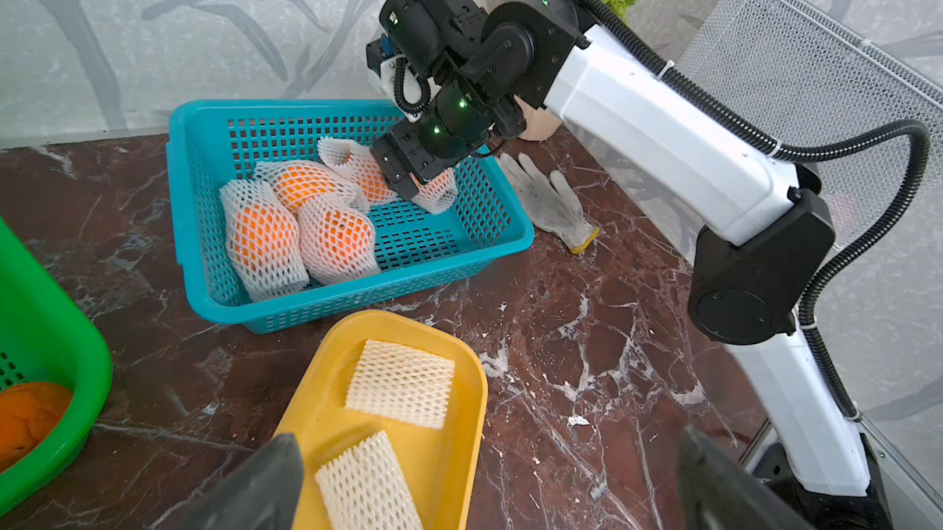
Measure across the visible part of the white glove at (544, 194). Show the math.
Physical size ≈ 21.3 cm
Endpoints: (519, 155), (582, 251)
Size in pixels = √((582 - 519)² + (251 - 155)²) = 115 px
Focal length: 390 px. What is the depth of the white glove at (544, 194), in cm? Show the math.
Distance from the camera = focal length · physical size / size in pixels = 390 · 21.3 / 115 = 72.2 cm
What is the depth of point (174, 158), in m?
0.38
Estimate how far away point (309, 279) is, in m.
0.44
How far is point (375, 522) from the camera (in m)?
0.32
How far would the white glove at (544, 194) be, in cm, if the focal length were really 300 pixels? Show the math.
Distance from the camera = focal length · physical size / size in pixels = 300 · 21.3 / 115 = 55.6 cm
